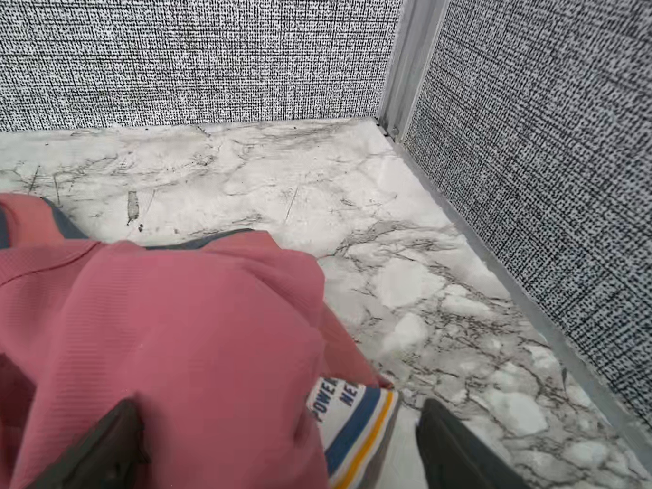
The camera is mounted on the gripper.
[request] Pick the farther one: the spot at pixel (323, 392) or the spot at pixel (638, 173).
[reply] The spot at pixel (638, 173).
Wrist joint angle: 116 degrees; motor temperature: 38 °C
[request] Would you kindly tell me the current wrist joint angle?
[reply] The wrist joint angle is 116 degrees.
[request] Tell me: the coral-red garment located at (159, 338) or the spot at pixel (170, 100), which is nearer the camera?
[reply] The coral-red garment located at (159, 338).
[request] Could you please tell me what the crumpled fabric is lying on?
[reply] On a marble-patterned surface
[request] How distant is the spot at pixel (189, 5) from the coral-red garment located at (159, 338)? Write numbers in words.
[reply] Fifteen inches.
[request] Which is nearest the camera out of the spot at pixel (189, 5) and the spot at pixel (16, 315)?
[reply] The spot at pixel (16, 315).
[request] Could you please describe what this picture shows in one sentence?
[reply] A crumpled coral-red garment with a striped, lettered band lies on a marble-patterned surface beside grey speckled panels, with two dark gripper tips at the bottom edge.
